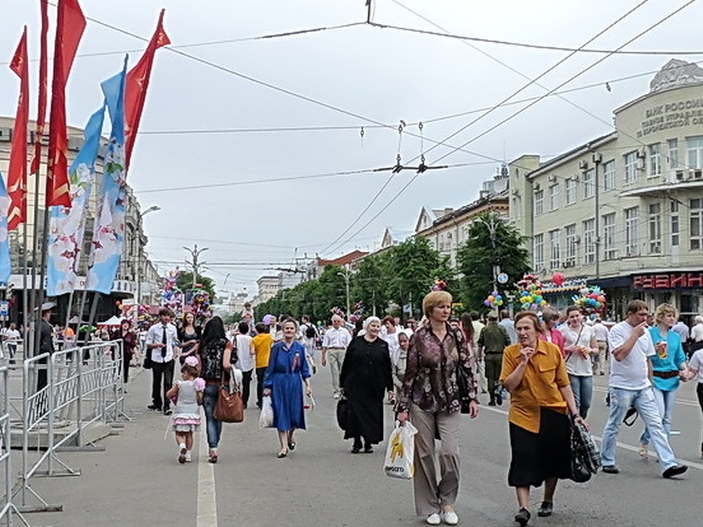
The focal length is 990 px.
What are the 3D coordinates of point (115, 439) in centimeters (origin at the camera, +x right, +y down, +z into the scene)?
(-329, 246, 1384)

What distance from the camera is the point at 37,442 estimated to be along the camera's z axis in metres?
10.1

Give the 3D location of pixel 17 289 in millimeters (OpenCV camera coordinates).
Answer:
(-19604, 1538, 58239)

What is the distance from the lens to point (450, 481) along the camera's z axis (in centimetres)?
793

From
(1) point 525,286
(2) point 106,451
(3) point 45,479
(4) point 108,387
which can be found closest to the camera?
(3) point 45,479

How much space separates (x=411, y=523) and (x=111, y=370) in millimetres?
8518

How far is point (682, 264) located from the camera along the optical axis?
46.0 metres

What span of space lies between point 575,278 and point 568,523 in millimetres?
49351

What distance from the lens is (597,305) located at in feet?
81.4

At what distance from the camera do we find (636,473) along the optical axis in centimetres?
1036

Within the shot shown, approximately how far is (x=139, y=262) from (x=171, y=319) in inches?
2491

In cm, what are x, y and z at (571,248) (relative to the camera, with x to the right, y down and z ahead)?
(1291, -90, 5830)

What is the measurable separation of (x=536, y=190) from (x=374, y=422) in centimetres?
5464

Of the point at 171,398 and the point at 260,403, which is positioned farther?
the point at 260,403

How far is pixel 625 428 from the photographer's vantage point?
14532mm

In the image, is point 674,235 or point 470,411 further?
point 674,235

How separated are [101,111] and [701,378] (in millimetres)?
8270

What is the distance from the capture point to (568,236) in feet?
193

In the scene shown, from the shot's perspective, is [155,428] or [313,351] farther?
[313,351]

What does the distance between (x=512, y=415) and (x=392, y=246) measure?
62.2 m

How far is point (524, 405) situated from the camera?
25.7ft

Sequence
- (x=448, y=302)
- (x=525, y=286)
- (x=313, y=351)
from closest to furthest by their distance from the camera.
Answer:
(x=448, y=302), (x=525, y=286), (x=313, y=351)

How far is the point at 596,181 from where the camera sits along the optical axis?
177ft
